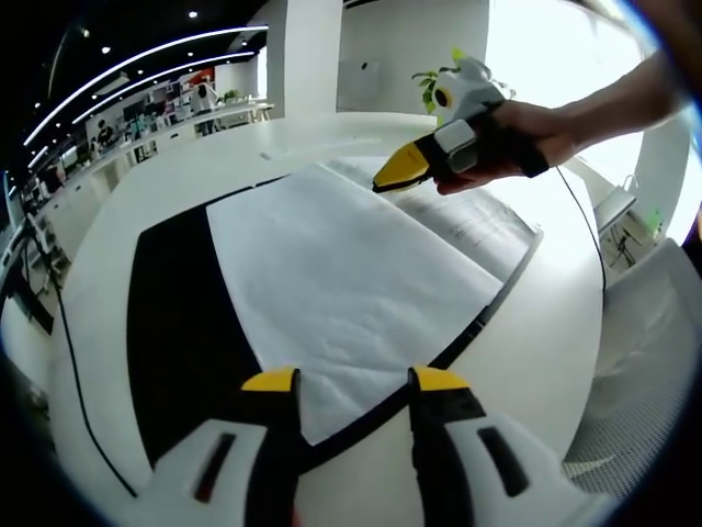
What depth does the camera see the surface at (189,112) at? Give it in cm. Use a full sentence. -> The surface at (189,112) sits 280.7 cm from the camera.
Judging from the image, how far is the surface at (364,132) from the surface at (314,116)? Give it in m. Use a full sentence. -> The vector from the surface at (364,132) to the surface at (314,116) has a length of 0.389 m.
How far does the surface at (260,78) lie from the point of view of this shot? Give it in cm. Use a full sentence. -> From where the picture was taken, the surface at (260,78) is about 416.2 cm away.
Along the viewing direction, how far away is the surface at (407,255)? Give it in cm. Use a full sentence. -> The z-distance from the camera to the surface at (407,255) is 19.4 cm.
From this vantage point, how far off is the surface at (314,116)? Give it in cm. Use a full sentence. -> The camera sees the surface at (314,116) at a depth of 83.0 cm.
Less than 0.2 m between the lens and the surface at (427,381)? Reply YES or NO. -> YES
